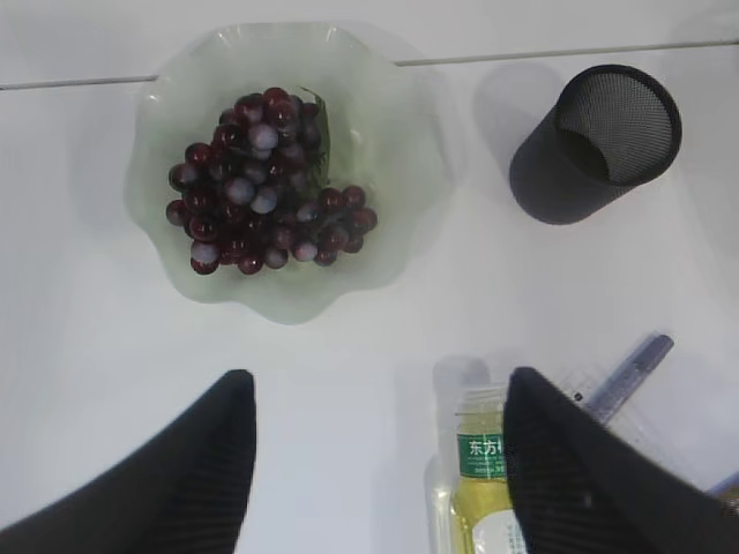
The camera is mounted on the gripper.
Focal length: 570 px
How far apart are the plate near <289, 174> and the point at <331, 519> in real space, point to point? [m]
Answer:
0.246 metres
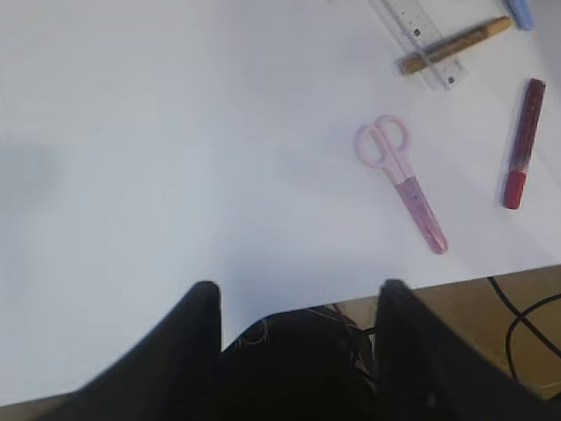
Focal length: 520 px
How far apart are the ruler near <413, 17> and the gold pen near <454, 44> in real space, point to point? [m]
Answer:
0.043 metres
